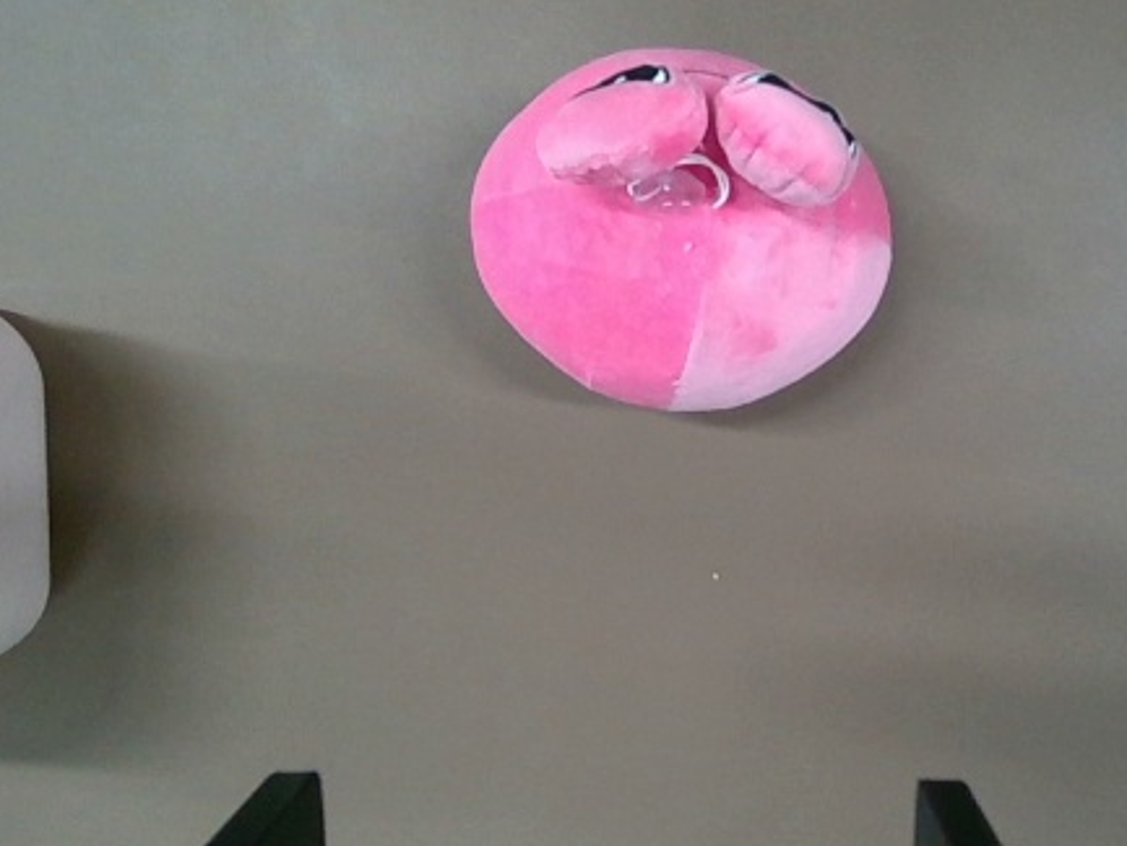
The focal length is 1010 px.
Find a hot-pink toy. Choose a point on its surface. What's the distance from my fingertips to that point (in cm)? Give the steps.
Where the fingertips would meet: pixel (629, 805), depth ≈ 16.4 cm
Hot-pink toy: pixel (680, 225), depth ≈ 39.7 cm
Ahead = object depth - fingertip depth = 39.7 - 16.4 = 23.3 cm
Right of the fingertips ≈ 0.5 cm
Down from the fingertips ≈ -14.4 cm
Distance = sqrt(ahead^2 + right^2 + down^2) = sqrt(23.3^2 + 0.5^2 + (-14.4)^2) = 27.4 cm
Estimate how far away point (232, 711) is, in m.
0.571
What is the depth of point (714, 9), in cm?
50.4
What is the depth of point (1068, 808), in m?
0.564
